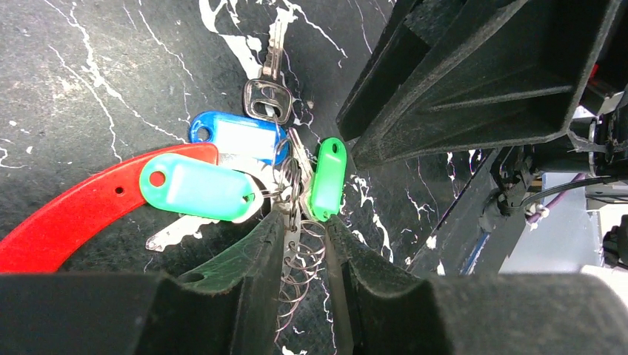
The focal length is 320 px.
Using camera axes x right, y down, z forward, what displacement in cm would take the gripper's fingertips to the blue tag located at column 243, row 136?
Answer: (-2.8, -3.8, -0.1)
